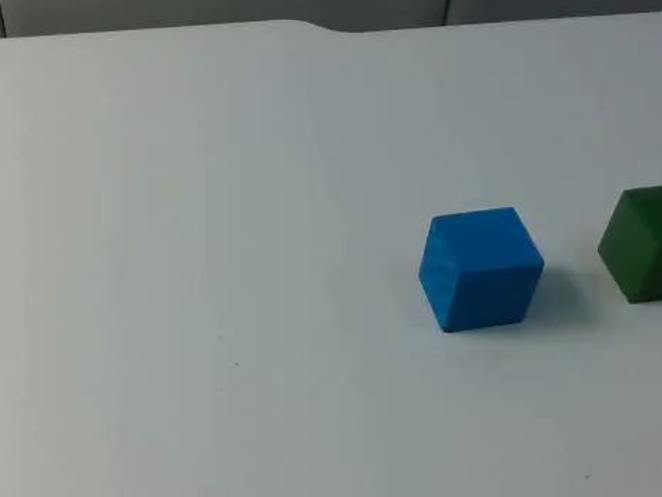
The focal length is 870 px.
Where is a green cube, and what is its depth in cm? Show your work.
Pixel: (649, 242)
Opposite edges: (640, 189), (640, 302)
Apparent span = 302 - 189 = 113 px
Physical span ≈ 6.8 cm
Distance from the camera = focal length × physical span / apparent span = 870 × 6.8 / 113 = 52.4 cm
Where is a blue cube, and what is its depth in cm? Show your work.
Pixel: (480, 269)
Opposite edges: (419, 277), (542, 260)
Apparent span = √((542 - 419)² + (277 - 260)²) = 124 px
Physical span ≈ 7.6 cm
Distance from the camera = focal length × physical span / apparent span = 870 × 7.6 / 124 = 53.3 cm
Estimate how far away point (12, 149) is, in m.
0.64
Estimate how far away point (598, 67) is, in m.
0.71
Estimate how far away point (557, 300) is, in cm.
54.5
